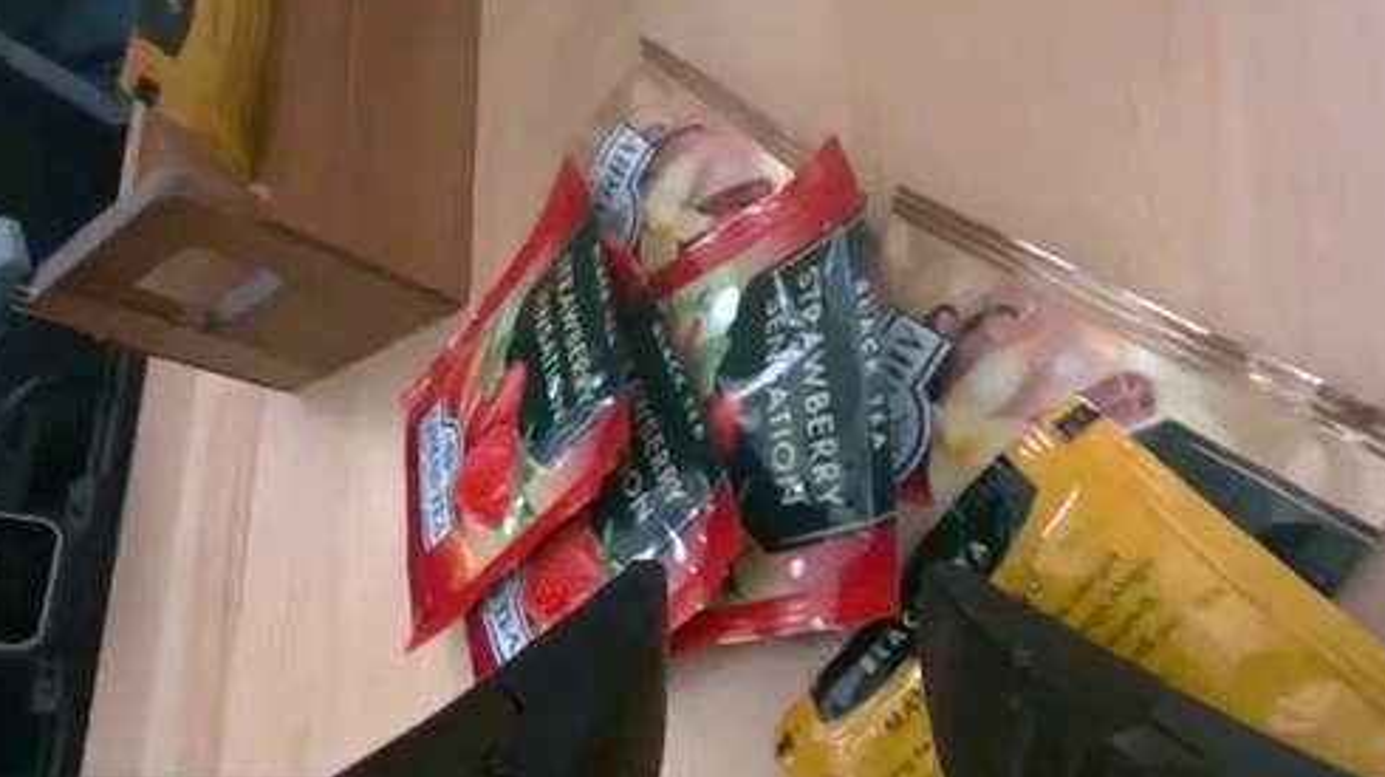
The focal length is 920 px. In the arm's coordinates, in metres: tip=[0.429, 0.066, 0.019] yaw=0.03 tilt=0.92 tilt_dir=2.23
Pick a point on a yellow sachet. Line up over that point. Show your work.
Yellow sachet: pixel (1160, 620)
Where the gripper would land: (873, 649)
Error right in the image ~ 0.037 m
Error up in the image ~ 0.000 m
Image right, in the arm's axes = (cos(yaw), sin(yaw)) = (cos(0.03), sin(0.03)) = (1.000, 0.030)
Image up, in the arm's axes = (-sin(yaw), cos(yaw)) = (-0.030, 1.000)
Move = error right * image right + error up * image up = 0.037 * (1.000, 0.030) + 0.000 * (-0.030, 1.000) = (0.037, 0.001) m
Goal = tip + move = (0.429, 0.066) + (0.037, 0.001) = (0.466, 0.067) m
Distance to move = sqrt(0.037**2 + 0.001**2) = 0.037 m
Lined up before the move (within 0.02 m)? 0.037 >= 0.02, so no
